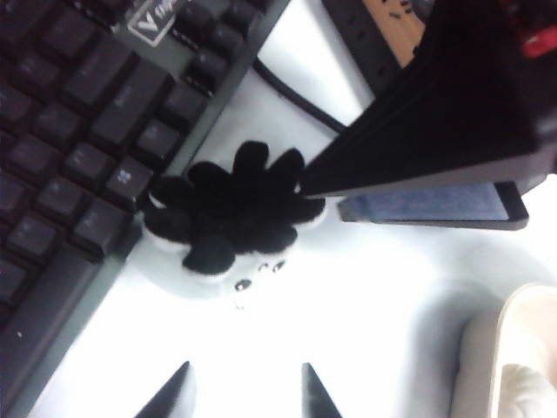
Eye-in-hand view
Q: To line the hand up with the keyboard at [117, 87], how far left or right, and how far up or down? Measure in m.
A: Left by 0.07 meters, then up by 0.04 meters.
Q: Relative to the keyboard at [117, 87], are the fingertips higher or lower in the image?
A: Lower.
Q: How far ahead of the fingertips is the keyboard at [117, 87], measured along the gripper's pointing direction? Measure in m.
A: Around 0.12 meters.
